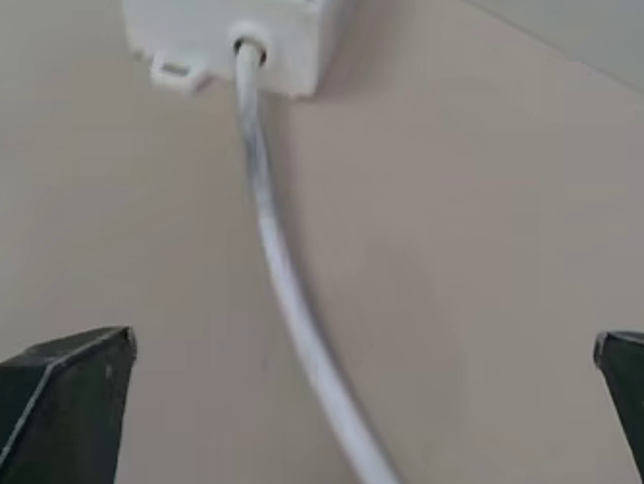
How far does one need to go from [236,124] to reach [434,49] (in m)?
0.07

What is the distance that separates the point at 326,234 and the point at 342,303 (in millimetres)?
22

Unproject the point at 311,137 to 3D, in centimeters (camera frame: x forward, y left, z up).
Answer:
(22.3, 0.3, 3.0)

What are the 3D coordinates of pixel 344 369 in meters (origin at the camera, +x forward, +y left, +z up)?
(0.179, -0.005, -0.030)

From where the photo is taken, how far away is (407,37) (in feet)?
0.84

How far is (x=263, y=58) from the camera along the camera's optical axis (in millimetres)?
221

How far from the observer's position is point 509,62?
258mm

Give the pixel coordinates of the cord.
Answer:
(309, 357)

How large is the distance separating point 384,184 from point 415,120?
2.9 centimetres

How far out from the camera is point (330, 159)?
0.22 m

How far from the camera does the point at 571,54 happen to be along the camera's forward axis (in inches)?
10.39

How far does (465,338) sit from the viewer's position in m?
0.19

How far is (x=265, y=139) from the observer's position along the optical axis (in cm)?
21.4

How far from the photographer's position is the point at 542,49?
0.866 ft

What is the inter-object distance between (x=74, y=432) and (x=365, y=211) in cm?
14.1
